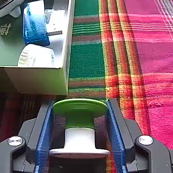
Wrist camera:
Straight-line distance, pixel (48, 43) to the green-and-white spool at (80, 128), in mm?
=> Best guess: 90 millimeters.
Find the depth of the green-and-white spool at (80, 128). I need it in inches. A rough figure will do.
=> The green-and-white spool at (80, 128) sits about 4 inches away.
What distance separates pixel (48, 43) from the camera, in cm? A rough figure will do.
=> 16 centimeters.
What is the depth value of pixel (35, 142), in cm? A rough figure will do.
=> 8 centimeters from the camera.
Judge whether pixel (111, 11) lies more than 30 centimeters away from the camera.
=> no
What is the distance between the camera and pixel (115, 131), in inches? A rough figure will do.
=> It's about 4 inches away.
